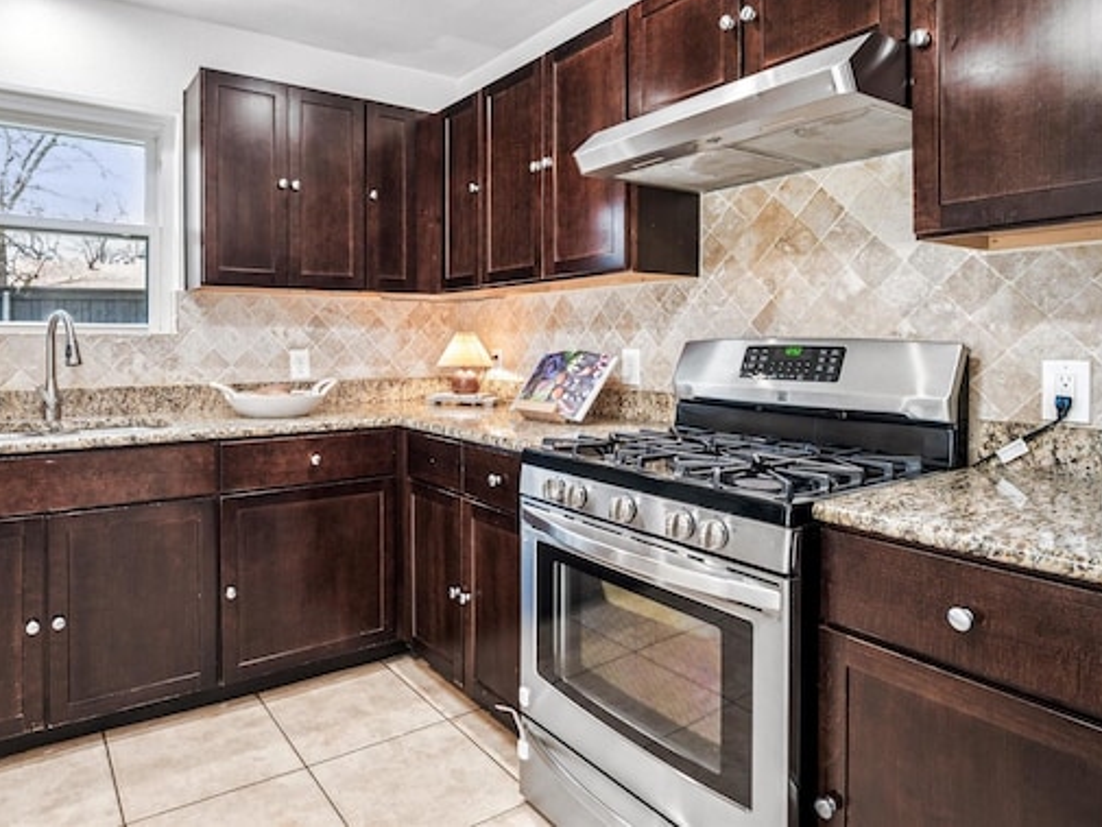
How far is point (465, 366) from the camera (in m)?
3.31
